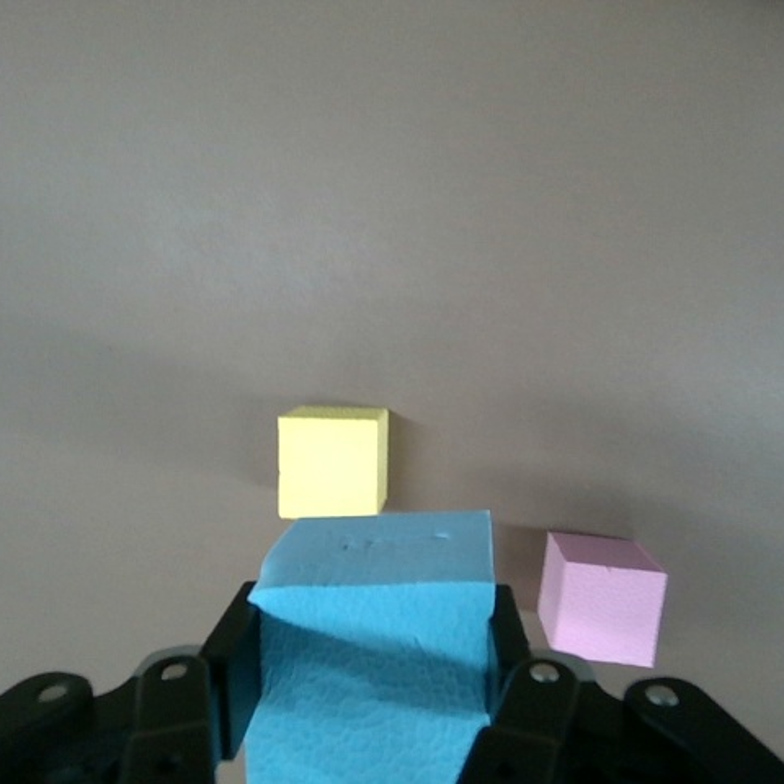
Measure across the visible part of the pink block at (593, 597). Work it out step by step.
True size: about 7.5 cm
Endpoints: (542, 591), (661, 607)
Size in pixels = sqrt((661 - 542)^2 + (607 - 591)^2) = 120 px
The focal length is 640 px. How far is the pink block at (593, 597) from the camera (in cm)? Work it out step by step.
Distance = focal length * true size / size in pixels = 640 * 7.5 / 120 = 40.0 cm
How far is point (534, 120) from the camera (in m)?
0.41
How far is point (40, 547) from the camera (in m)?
0.47
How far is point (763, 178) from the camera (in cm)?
40.8
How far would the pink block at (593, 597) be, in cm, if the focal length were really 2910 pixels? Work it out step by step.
Distance = focal length * true size / size in pixels = 2910 * 7.5 / 120 = 181.9 cm
